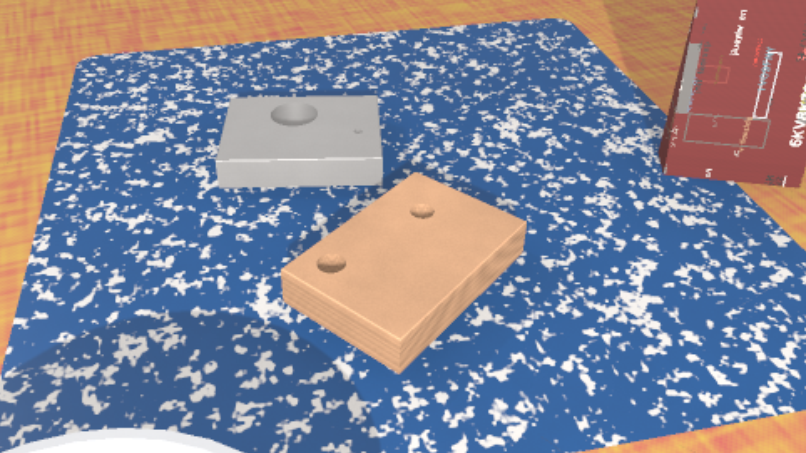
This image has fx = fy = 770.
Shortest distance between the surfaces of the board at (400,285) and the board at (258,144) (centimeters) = 1.9 cm
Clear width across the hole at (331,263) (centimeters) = 1.1 cm
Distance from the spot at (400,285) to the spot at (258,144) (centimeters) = 11.5 cm
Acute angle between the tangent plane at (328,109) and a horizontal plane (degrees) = 0°
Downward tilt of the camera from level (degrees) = 38°
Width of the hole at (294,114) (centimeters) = 2.3 cm
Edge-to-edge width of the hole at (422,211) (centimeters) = 1.0 cm
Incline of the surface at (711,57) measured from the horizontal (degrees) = 77°
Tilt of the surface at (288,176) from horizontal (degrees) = 90°
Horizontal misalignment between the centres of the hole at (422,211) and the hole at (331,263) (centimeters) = 4.8 cm
